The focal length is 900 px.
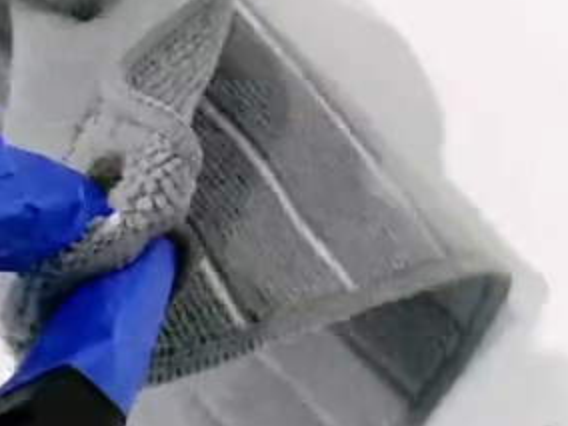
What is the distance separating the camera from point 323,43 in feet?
0.81

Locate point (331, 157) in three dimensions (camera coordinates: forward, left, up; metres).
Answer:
(0.224, -0.012, 0.014)

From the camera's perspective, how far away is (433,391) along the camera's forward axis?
0.23m

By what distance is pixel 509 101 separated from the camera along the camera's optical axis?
22.2 cm

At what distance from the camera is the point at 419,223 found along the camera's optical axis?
0.23 metres

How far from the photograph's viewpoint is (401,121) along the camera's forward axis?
0.771 feet

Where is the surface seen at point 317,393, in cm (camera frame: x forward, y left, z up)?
(24.0, -0.8, -4.6)

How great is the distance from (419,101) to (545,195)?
1.53 inches

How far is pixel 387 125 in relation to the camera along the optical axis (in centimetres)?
23.6

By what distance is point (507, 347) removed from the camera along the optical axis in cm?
22.7

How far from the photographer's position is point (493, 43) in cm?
22.3

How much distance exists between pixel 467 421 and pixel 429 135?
0.07 m

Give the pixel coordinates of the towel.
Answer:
(323, 227)
